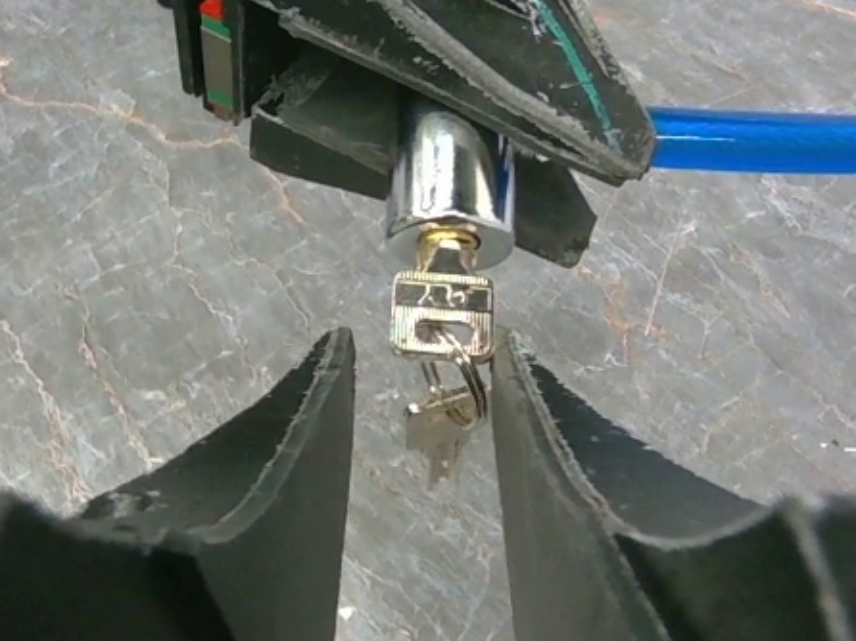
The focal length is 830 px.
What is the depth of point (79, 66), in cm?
50.7
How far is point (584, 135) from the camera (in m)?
0.15
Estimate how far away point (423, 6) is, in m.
0.15
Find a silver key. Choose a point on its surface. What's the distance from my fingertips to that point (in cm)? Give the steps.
Where the fingertips would meet: pixel (423, 346), depth ≈ 14.9 cm
Silver key: pixel (440, 313), depth ≈ 14.2 cm
Forward = object depth − fingertip depth = 14.2 − 14.9 = -0.7 cm
Right of the fingertips ≈ 0.3 cm
Down from the fingertips ≈ -0.6 cm
Straight-line distance = √(forward² + right² + down²) = √((-0.7)² + 0.3² + (-0.6)²) = 1.0 cm
